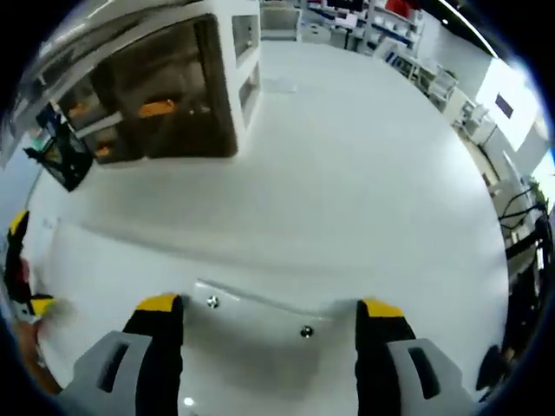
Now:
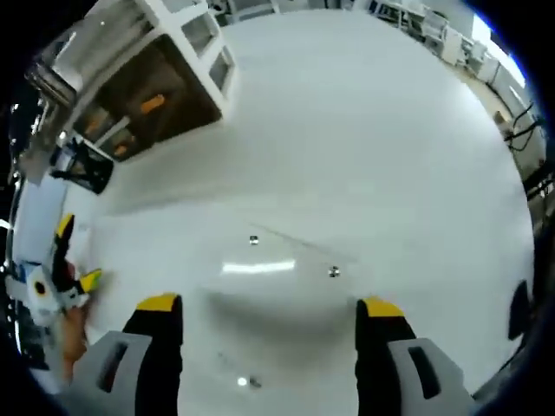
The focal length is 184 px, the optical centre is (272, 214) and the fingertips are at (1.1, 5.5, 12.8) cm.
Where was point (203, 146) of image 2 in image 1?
[207, 181]
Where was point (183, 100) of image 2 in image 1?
[194, 115]
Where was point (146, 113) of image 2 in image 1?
[143, 118]
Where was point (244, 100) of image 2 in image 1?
[265, 135]
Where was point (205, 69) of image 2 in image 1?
[237, 82]
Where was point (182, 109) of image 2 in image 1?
[189, 126]
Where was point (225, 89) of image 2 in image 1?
[248, 115]
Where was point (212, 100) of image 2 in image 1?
[232, 124]
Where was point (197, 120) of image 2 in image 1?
[206, 145]
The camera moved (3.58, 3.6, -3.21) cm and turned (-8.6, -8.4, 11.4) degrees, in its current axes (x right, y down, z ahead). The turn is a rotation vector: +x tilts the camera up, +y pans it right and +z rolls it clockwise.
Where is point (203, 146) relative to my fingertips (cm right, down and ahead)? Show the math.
Same point in image 1: (207, 181)
Lens distortion: too large to triangulate
Depth by eye ≈ 19.2 cm
Right of the camera ≈ -8.0 cm
Down from the camera ≈ -7.8 cm
Offset = (right, down, depth) - fingertips = (-8.0, -7.8, 19.2) - (1.1, 5.5, 12.8) = (-9.1, -13.3, 6.4) cm
Would the fingertips close on that exact spot? no
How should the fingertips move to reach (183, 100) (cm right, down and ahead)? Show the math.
Same point in image 1: (194, 115)
Lens distortion: too large to triangulate
Depth by eye ≈ 15.1 cm
Right of the camera ≈ -9.5 cm
Down from the camera ≈ -12.2 cm
Offset = (right, down, depth) - fingertips = (-9.5, -12.2, 15.1) - (1.1, 5.5, 12.8) = (-10.6, -17.7, 2.3) cm
Would the fingertips close on that exact spot? no
